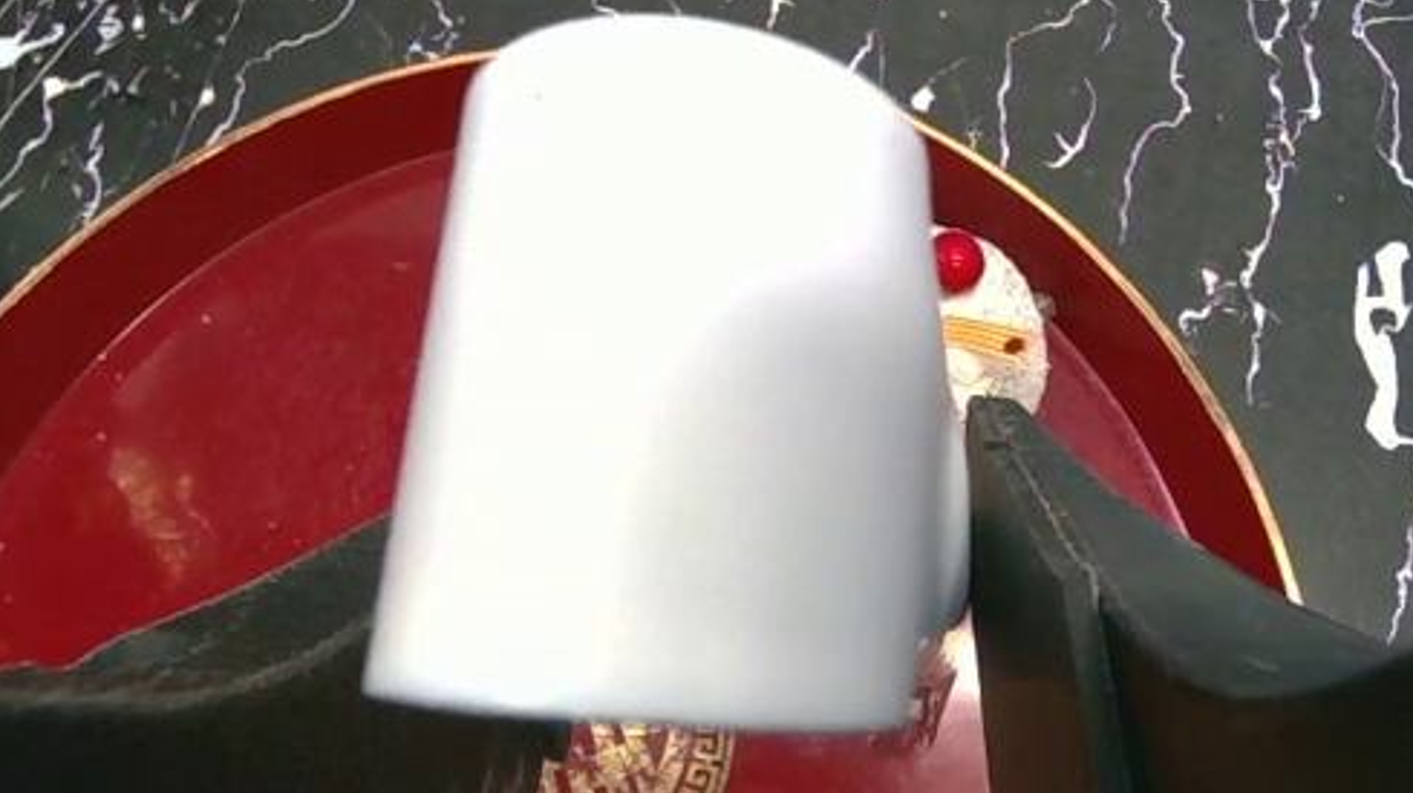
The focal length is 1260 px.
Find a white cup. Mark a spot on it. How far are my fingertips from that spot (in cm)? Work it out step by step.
Where the fingertips would meet: pixel (781, 423), depth ≈ 14.9 cm
White cup: pixel (679, 500), depth ≈ 8.7 cm
Ahead = object depth - fingertip depth = 8.7 - 14.9 = -6.2 cm
Right of the fingertips ≈ -0.4 cm
Down from the fingertips ≈ -0.2 cm
Distance = √(ahead² + right² + down²) = √((-6.2)² + (-0.4)² + (-0.2)²) = 6.2 cm
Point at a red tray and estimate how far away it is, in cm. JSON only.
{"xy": [145, 442], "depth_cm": 28.0}
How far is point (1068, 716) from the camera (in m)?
0.08
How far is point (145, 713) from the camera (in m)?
0.05
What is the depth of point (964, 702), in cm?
26.4
